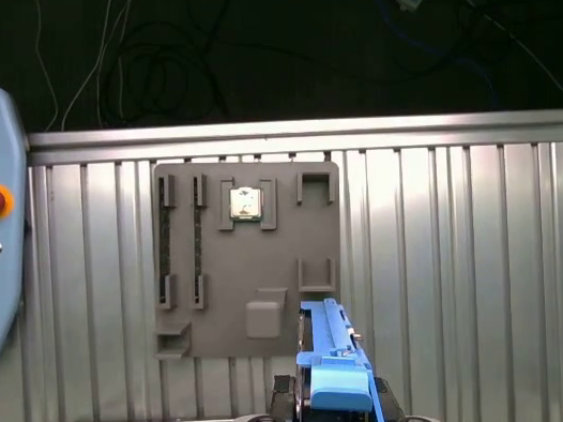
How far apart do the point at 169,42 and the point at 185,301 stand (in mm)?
1113

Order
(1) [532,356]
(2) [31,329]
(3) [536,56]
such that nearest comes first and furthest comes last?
1. (1) [532,356]
2. (2) [31,329]
3. (3) [536,56]

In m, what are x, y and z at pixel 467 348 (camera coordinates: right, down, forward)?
(0.214, 0.158, 0.467)

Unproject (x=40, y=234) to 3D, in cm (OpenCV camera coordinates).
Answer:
(-27.6, 2.7, 49.7)

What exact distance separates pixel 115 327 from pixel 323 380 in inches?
16.89

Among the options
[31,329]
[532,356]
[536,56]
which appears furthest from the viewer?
[536,56]

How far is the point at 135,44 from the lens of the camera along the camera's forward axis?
1371 mm

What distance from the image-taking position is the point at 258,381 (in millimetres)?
474

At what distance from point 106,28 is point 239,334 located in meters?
1.257

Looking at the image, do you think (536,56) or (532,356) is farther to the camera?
(536,56)

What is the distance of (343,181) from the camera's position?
0.483 meters

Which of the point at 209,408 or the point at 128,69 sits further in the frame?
the point at 128,69

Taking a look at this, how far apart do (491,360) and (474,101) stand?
1.058m

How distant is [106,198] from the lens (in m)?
0.495

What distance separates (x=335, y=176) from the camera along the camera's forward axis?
47.2 cm

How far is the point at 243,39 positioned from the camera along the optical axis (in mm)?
1343

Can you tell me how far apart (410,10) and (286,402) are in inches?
56.56

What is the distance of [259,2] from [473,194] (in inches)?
43.52

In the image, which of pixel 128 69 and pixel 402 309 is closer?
pixel 402 309

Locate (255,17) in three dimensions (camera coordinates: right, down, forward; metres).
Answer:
(-0.079, -0.597, 1.342)

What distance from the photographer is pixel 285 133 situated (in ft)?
1.594

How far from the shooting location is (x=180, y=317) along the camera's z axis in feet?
1.547

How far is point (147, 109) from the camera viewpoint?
1359mm
